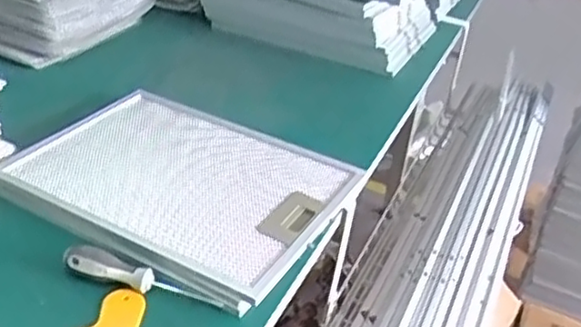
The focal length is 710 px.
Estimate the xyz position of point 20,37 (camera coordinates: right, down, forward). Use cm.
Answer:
(-38.8, -18.1, 101.1)

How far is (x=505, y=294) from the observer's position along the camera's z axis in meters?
1.22

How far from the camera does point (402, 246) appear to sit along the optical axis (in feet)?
3.50

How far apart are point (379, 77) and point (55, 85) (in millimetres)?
500

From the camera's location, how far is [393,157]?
6.771 ft

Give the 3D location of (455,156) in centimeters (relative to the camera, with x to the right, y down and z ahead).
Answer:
(32.4, -1.4, 141.0)

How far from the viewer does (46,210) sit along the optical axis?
73.7cm

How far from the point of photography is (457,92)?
1510 millimetres

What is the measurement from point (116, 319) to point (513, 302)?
818 mm

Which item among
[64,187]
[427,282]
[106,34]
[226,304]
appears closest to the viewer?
[226,304]

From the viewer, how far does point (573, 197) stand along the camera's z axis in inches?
57.07

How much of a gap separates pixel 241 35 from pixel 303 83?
0.15m

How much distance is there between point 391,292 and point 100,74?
53.4 centimetres

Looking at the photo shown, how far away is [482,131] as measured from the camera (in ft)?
4.71

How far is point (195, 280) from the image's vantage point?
2.169 ft

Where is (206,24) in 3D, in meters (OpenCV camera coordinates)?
(-0.149, -0.246, 1.258)

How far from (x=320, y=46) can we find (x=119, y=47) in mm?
327

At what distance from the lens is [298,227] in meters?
0.74

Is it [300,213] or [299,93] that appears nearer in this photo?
[300,213]

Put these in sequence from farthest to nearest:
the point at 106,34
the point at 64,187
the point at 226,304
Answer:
the point at 106,34, the point at 64,187, the point at 226,304

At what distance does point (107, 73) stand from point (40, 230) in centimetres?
41.2

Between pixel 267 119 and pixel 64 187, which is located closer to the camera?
pixel 64 187

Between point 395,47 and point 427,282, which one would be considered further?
point 395,47
